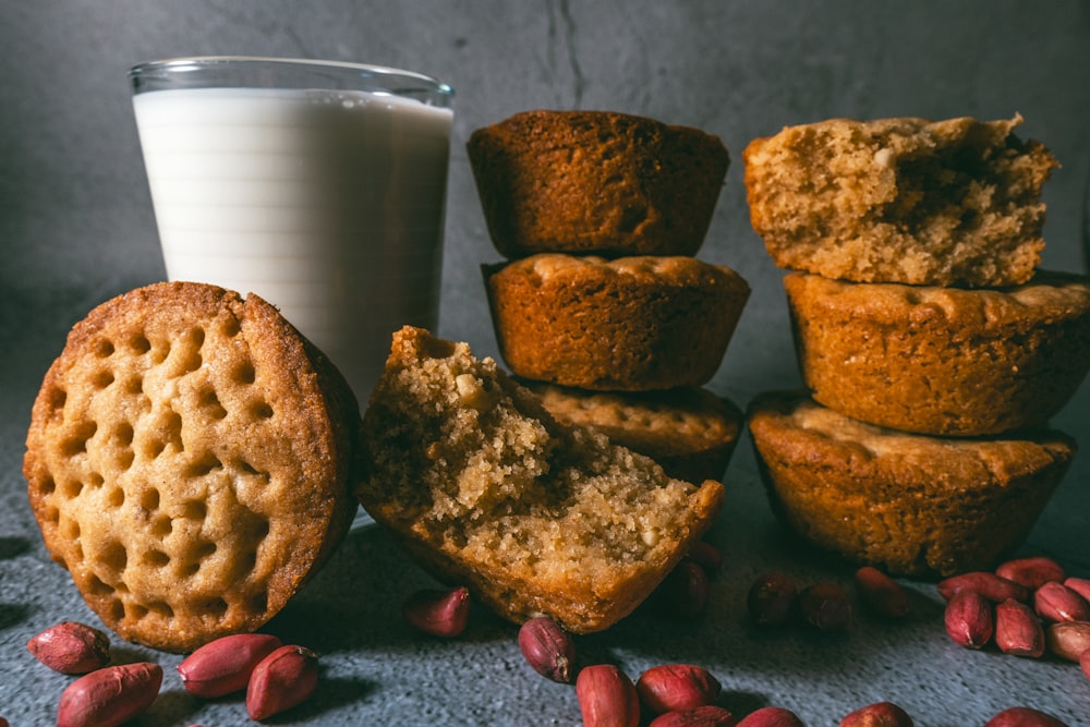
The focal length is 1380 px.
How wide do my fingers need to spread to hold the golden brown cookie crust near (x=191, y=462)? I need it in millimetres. 65 mm
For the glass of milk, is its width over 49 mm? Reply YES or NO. YES
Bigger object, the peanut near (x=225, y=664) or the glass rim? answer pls The glass rim
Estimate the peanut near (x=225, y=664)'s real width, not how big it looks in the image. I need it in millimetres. 10 mm
